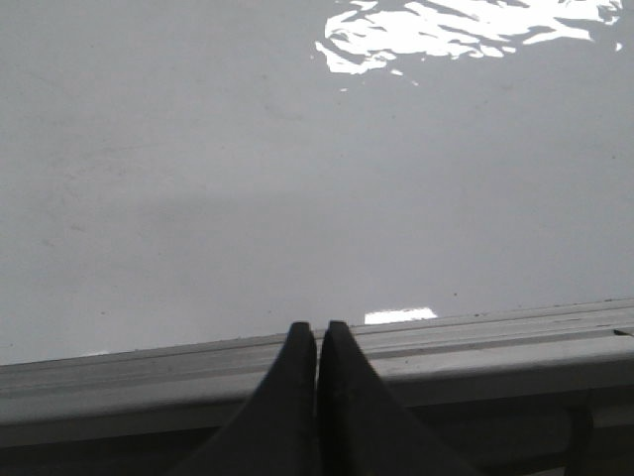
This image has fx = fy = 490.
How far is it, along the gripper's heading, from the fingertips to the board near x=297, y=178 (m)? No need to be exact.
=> 0.08 m
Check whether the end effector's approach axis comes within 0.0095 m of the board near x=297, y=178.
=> No
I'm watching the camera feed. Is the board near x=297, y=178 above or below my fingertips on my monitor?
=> Above
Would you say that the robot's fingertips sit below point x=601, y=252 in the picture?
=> Yes
